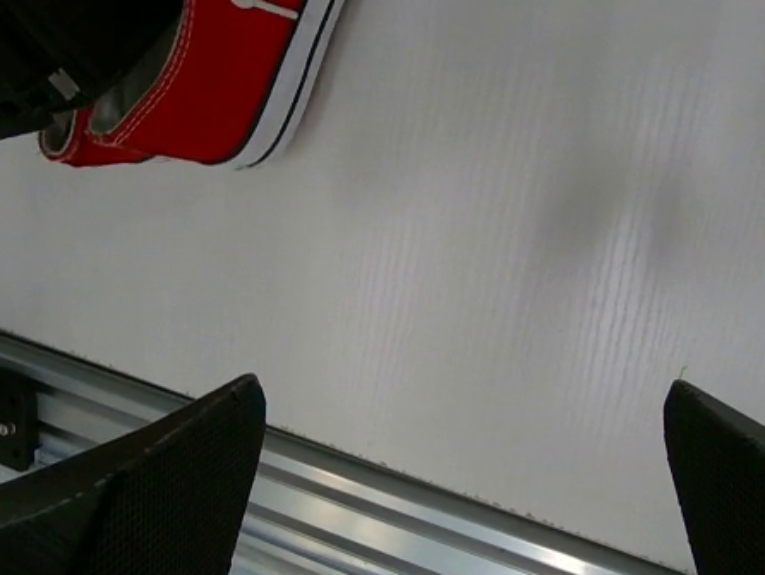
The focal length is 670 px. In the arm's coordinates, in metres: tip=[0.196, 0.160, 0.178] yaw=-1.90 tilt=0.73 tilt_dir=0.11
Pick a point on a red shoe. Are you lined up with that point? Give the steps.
Red shoe: at (223, 43)
Spot straight below the gripper: (600, 271)
Gap right in the picture ≈ -0.144 m
Gap up in the picture ≈ 0.094 m
Picture right, in the arm's axes = (cos(yaw), sin(yaw)) = (cos(-1.90), sin(-1.90)) = (-0.323, -0.946)
Picture up, in the arm's axes = (-sin(yaw), cos(yaw)) = (0.946, -0.323)
Move = gap right · picture right + gap up · picture up = -0.144 · (-0.323, -0.946) + 0.094 · (0.946, -0.323) = (0.135, 0.106) m
New position = tip + move = (0.196, 0.160) + (0.135, 0.106) = (0.331, 0.266) m
Length of the move = √(0.135² + 0.106²) = 0.172 m
Lined up (within 0.02 m)? 0.172 ≥ 0.02, so no
